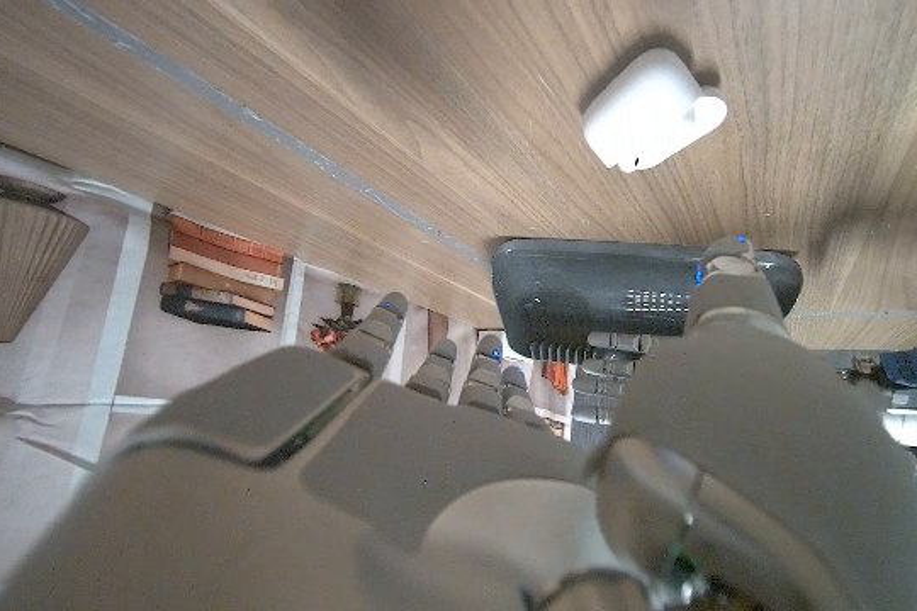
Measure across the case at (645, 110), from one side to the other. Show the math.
True size ≈ 5.3 cm
Edges: (613, 79), (683, 148)
Size in the image = √((683 − 613)² + (148 − 79)²) = 98 px
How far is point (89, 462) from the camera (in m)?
0.383
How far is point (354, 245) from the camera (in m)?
0.460
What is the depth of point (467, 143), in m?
0.256
